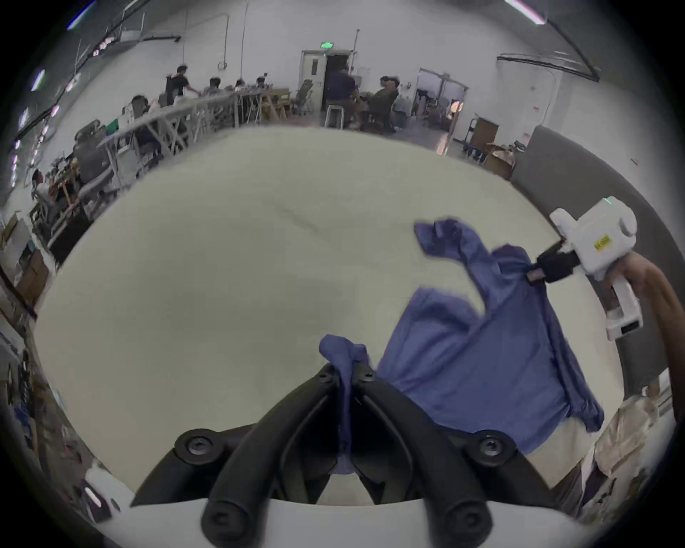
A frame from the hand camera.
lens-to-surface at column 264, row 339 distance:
224 mm
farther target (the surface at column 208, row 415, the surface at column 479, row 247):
The surface at column 479, row 247
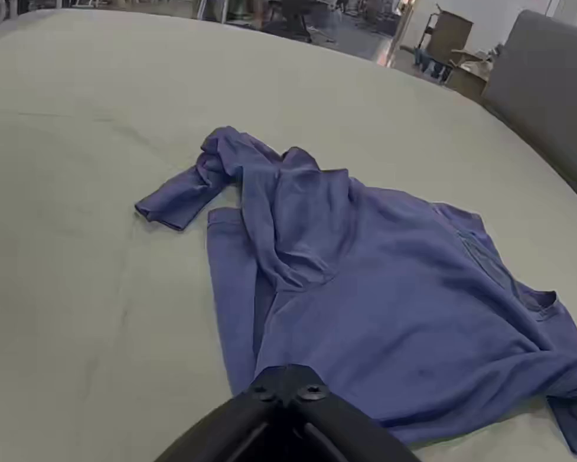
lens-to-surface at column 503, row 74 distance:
1159 mm
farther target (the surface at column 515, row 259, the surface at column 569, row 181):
The surface at column 569, row 181
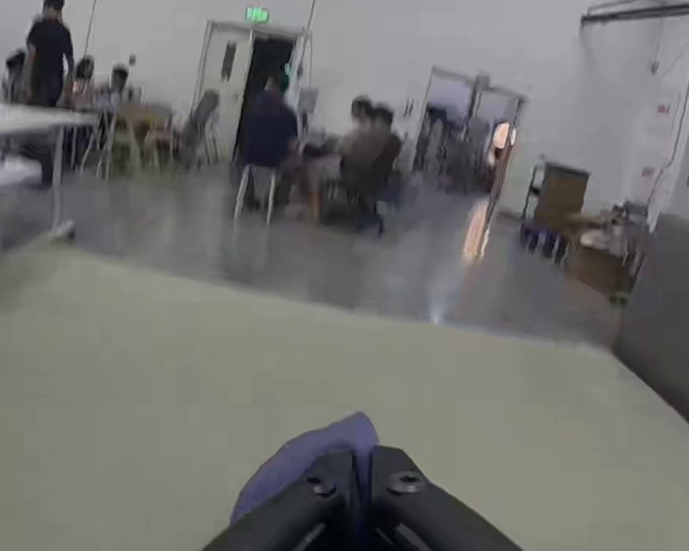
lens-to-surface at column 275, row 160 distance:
3763 mm
